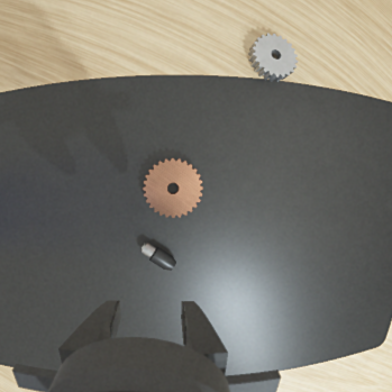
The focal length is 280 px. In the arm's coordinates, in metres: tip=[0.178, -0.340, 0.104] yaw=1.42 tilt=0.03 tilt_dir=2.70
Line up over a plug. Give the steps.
Plug: pixel (158, 256)
Spot straight below the gripper: (155, 257)
Error right in the image: about 0.004 m
Error up in the image: about 0.001 m
Image right, in the arm's axes = (cos(yaw), sin(yaw)) = (cos(1.42), sin(1.42)) = (0.150, 0.989)
Image up, in the arm's axes = (-sin(yaw), cos(yaw)) = (-0.989, 0.150)
Move = error right * image right + error up * image up = 0.004 * (0.150, 0.989) + 0.001 * (-0.989, 0.150) = (0.000, 0.004) m
New position = tip + move = (0.178, -0.340) + (0.000, 0.004) = (0.178, -0.336) m
Distance to move = sqrt(0.000^2 + 0.004^2) = 0.004 m
Lined up before the move (within 0.02 m)? 0.004 < 0.02, so yes
